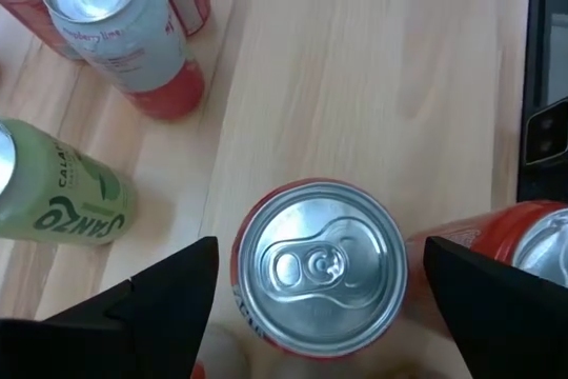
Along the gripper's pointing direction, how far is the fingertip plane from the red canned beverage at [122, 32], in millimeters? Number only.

119

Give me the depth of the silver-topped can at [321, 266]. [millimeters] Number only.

104

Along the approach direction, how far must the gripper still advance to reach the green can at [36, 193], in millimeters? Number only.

66

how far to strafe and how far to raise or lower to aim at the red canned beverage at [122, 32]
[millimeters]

left: 108, up: 77

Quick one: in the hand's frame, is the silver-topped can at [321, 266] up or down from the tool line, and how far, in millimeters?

down: 1

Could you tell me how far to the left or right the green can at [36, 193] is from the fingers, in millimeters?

left: 141

